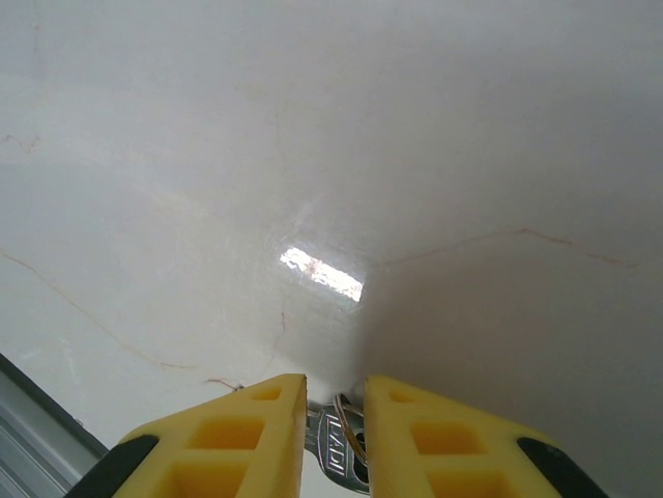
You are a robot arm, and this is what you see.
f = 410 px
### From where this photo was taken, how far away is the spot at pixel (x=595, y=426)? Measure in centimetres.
8.1 centimeters

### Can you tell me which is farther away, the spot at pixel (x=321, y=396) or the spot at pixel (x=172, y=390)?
The spot at pixel (x=172, y=390)

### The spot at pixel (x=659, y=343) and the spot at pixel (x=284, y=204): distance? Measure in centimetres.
8.3 centimeters

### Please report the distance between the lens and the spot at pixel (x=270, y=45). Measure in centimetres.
9.7 centimeters

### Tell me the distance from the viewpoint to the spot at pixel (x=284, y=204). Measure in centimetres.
10.4 centimeters

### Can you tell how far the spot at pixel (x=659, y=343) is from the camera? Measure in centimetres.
7.3 centimeters

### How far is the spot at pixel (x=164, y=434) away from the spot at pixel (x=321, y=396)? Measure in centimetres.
5.3 centimeters

